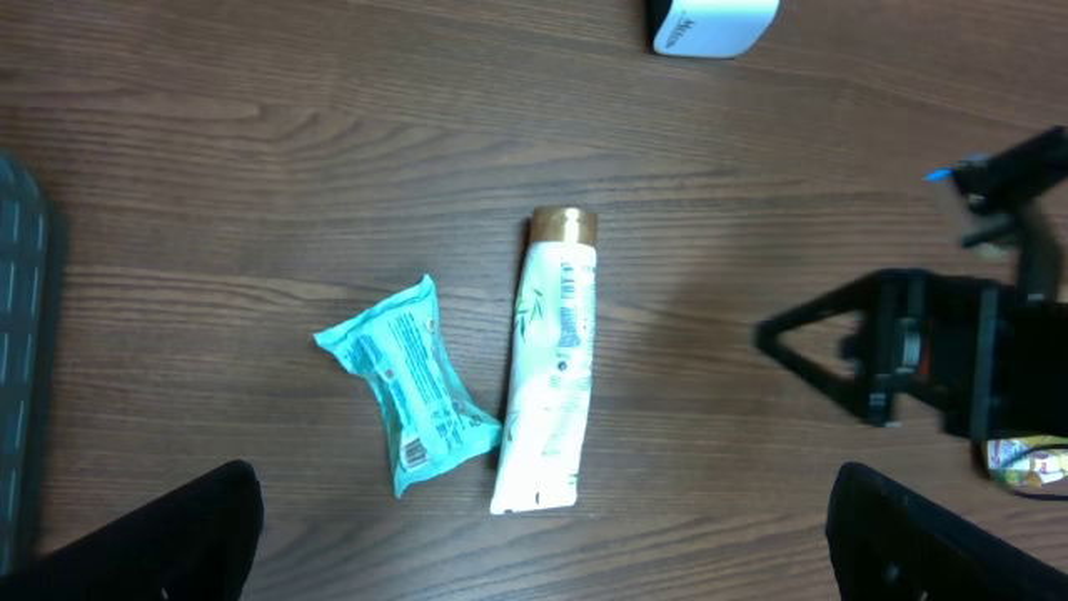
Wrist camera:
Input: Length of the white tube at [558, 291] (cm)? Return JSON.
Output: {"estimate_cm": 20.8}
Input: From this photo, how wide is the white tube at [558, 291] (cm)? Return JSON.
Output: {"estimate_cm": 5.5}
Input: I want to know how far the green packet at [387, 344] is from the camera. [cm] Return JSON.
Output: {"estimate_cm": 35.1}
